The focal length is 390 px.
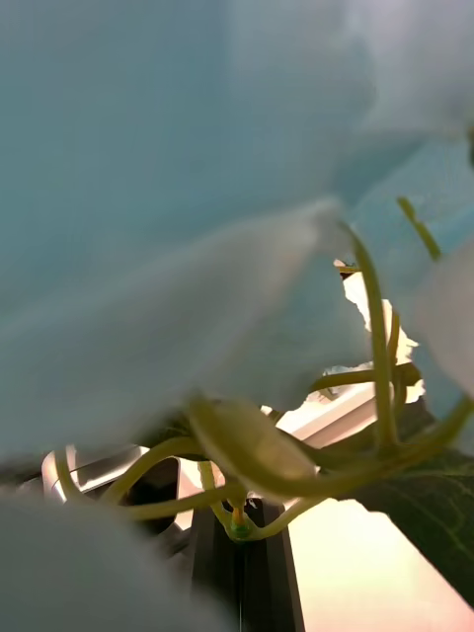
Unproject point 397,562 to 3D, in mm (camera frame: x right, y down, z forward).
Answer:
(155, 230, 360)

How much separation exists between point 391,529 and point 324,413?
0.17 meters

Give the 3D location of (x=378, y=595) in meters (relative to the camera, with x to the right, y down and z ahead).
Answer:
(0.133, 0.252, 0.347)

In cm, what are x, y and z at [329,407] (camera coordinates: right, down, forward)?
(13.6, 12.5, 54.0)

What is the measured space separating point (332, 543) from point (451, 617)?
12.9 cm

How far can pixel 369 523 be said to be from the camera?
1.335 feet

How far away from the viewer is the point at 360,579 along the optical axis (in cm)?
36.8

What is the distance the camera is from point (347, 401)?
0.53 metres

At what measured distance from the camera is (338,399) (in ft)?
1.78

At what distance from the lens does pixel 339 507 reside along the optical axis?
1.466ft

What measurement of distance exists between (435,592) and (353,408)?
24.1cm

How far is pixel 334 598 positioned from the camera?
0.37 meters

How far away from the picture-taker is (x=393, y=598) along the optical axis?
33.9 cm

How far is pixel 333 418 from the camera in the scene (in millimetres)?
546

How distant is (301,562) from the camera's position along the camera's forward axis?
41.9 centimetres
